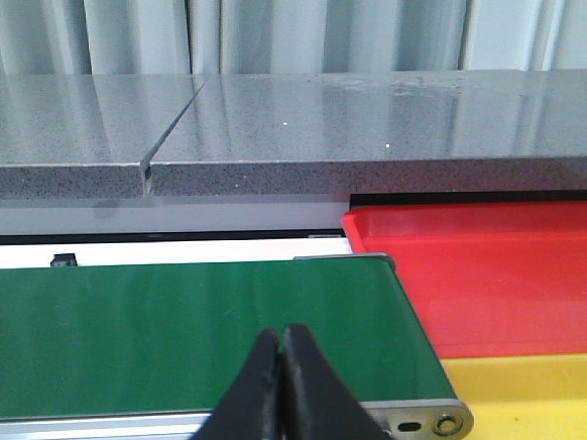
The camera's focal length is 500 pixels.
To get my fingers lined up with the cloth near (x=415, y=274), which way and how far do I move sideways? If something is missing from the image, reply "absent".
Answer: absent
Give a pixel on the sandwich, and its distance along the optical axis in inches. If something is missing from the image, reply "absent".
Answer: absent
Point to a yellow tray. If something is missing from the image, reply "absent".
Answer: (x=534, y=415)
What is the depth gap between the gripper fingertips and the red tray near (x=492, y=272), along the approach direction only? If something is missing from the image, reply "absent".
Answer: Around 13.9 inches.
